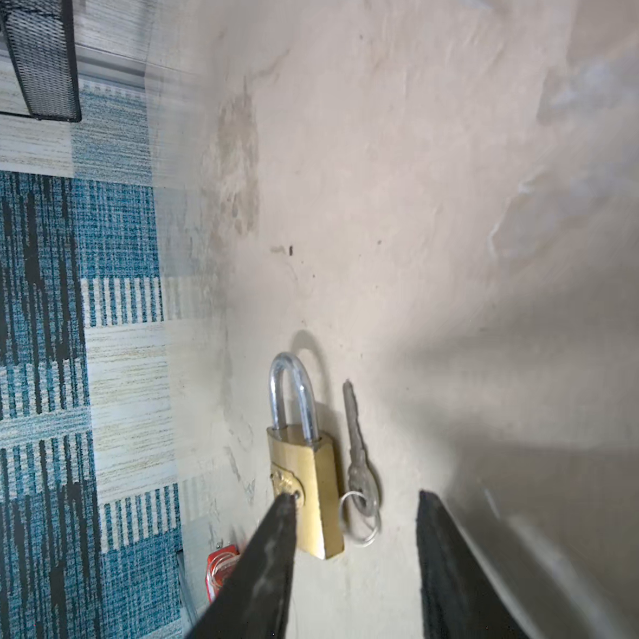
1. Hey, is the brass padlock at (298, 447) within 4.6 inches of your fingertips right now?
Yes
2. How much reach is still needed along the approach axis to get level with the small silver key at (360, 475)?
Around 3.1 centimeters
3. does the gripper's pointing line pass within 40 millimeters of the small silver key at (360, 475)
Yes
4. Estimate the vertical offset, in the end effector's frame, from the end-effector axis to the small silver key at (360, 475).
2.1 centimeters down
